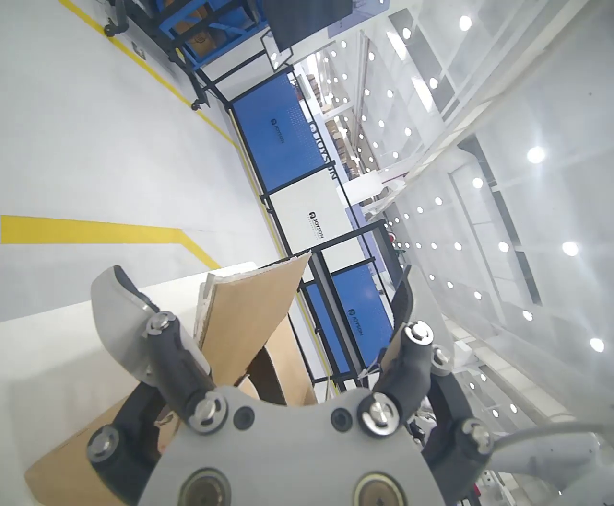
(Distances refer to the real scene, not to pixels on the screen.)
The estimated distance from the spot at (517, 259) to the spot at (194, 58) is 616 centimetres.
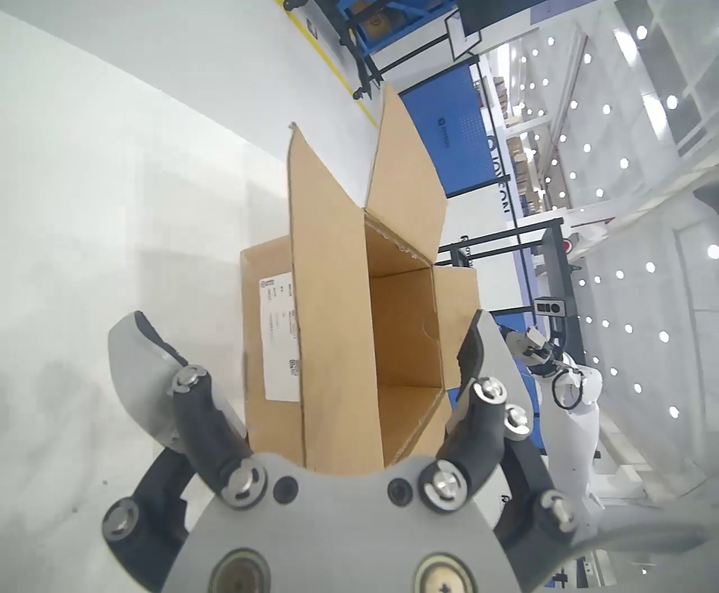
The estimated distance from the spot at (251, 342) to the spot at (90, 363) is 13 centimetres.
